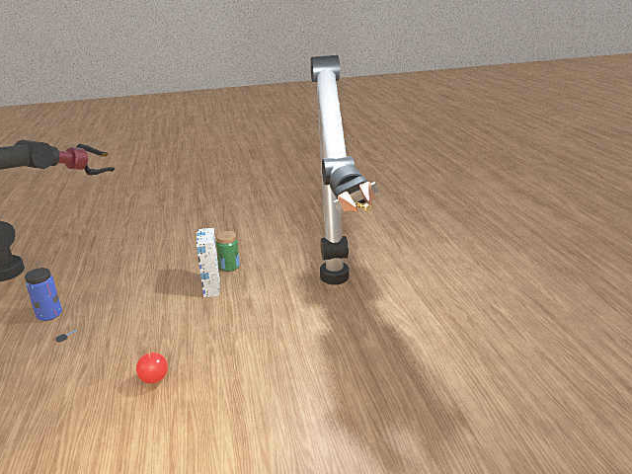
How far off is the jar located at <42, 294> from the box located at <208, 262>? [metres]
0.41 m
How far off is the surface at <2, 227> from the surface at <207, 271>? [metres]
0.62 m
How far off is the surface at <317, 149> from the surface at <333, 306>? [metres]
1.29 m
How far off is the surface at <485, 375> from the surface at <44, 271>? [metres]
1.05 m
Find the depth of the box located at <208, 262>. [metres]
1.34 m
I need to know if the jar located at <42, 294> is closer than 0.6 m to the camera.
no
How far is the surface at <207, 271> from where the picture was taken? [metres]
1.35 m
From this vantage point, how far off is the surface at <2, 227>? [metres]
1.44 m
